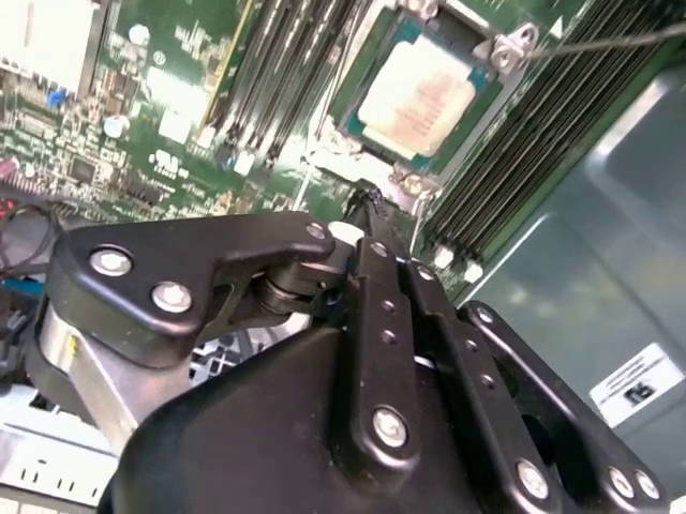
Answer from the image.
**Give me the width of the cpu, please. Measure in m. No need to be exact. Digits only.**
0.04

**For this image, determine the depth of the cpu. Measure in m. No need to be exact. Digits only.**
0.20

